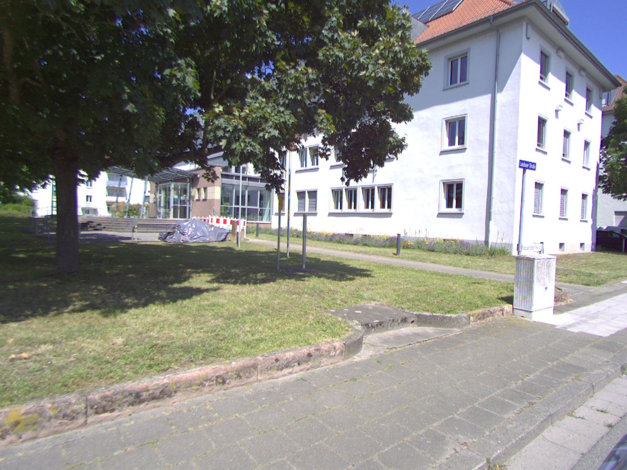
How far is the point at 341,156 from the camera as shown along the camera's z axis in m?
10.1

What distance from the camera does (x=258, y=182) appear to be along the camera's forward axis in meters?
30.8

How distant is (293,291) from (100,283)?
388cm

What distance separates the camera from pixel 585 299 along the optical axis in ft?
26.7

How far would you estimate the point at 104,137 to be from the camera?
5.87m

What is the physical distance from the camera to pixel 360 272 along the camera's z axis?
9583mm

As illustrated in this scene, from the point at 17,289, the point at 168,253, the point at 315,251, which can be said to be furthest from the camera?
the point at 315,251

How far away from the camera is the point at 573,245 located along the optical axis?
21.5 metres

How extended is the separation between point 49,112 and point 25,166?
957 cm

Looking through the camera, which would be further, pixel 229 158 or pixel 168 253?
pixel 168 253

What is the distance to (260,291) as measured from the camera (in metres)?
6.37

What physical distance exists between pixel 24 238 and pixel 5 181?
805 cm

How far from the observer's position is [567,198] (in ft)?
68.8

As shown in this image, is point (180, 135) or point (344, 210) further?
point (344, 210)

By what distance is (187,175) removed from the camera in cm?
3129

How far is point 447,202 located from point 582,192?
24.2ft

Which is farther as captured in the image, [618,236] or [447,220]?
[618,236]

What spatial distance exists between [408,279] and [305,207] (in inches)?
805

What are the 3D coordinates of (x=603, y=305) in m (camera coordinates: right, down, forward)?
(5.67, 1.33, 7.58)

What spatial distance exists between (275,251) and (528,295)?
11072 mm

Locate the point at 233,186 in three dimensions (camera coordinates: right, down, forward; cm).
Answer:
(-592, -344, 2966)

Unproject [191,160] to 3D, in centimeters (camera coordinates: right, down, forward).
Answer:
(-296, -174, 972)

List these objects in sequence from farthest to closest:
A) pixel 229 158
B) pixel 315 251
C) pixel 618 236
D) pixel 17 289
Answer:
pixel 618 236 → pixel 315 251 → pixel 17 289 → pixel 229 158
